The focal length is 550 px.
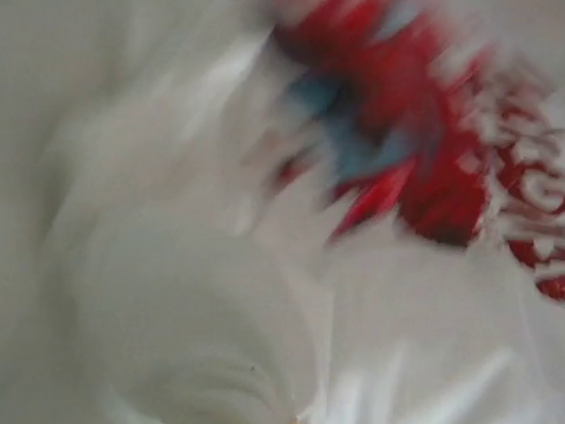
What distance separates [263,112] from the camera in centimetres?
28.9

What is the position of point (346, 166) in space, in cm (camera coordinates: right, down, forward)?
(3.7, -2.5, 31.6)

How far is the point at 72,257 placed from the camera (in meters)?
0.203

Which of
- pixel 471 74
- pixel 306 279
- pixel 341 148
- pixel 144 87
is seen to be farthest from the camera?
pixel 471 74

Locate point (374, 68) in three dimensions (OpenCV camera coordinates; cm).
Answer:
(5.9, -9.1, 35.5)

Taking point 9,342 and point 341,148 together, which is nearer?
point 9,342

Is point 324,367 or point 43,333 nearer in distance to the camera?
point 43,333

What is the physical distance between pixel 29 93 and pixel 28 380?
10.7cm

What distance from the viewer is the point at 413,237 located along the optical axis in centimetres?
33.6

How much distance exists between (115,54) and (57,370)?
13.2 centimetres

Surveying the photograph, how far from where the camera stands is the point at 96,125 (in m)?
0.220

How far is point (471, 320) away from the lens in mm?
333

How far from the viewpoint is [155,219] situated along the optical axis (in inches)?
8.88

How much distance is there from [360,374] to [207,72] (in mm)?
168

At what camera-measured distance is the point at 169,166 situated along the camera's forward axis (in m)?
0.244

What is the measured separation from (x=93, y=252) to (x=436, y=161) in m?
0.248

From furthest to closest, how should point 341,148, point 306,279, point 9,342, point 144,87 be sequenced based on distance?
point 341,148 → point 306,279 → point 144,87 → point 9,342

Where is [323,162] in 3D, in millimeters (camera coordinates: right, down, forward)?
(23, -27, 307)

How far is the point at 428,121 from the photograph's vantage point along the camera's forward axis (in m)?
0.376

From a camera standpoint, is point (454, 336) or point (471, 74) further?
point (471, 74)

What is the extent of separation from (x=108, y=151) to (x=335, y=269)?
132mm

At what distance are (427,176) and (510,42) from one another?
0.201 meters

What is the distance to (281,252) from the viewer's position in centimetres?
27.0
